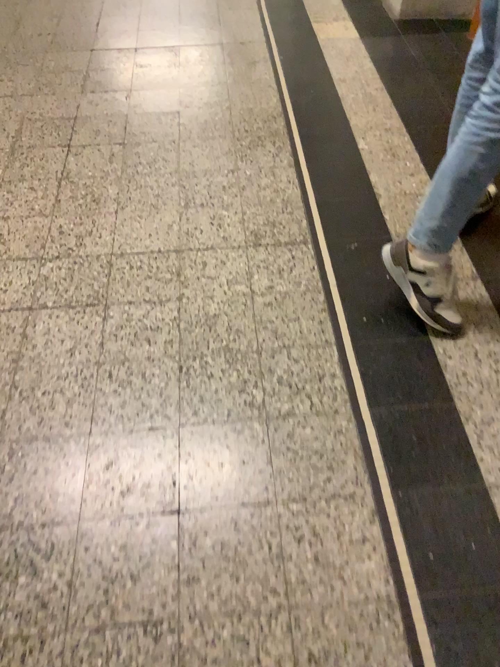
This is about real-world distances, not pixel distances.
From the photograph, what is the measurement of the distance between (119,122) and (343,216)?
3.30 feet

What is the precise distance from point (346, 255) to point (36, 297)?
0.90 meters

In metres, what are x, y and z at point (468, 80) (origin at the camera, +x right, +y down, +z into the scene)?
(0.55, -0.61, 1.37)

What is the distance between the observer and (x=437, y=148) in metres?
2.00

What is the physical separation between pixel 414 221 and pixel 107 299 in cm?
84

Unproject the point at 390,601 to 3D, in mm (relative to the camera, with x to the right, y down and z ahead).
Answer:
(262, 508, 1021)

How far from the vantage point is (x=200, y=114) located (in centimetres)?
219

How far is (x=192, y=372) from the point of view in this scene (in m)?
1.37

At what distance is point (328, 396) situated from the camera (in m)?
1.32

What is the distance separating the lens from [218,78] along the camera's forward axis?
240 centimetres

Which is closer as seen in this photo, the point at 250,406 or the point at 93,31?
the point at 250,406

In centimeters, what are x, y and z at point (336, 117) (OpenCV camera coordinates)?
(34, -82, 217)

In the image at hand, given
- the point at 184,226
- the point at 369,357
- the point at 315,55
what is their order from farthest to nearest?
the point at 315,55 → the point at 184,226 → the point at 369,357

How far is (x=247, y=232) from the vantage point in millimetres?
1713

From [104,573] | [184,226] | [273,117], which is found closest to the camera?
[104,573]

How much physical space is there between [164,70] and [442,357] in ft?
5.99

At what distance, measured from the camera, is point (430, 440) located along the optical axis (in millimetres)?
1237

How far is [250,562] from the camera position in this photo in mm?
1066

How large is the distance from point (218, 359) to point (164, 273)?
356 mm

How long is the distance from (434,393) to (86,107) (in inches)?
70.2

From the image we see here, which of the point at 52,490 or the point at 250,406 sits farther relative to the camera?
the point at 250,406

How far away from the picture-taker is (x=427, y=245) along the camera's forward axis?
4.38ft

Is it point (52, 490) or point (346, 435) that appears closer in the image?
point (52, 490)
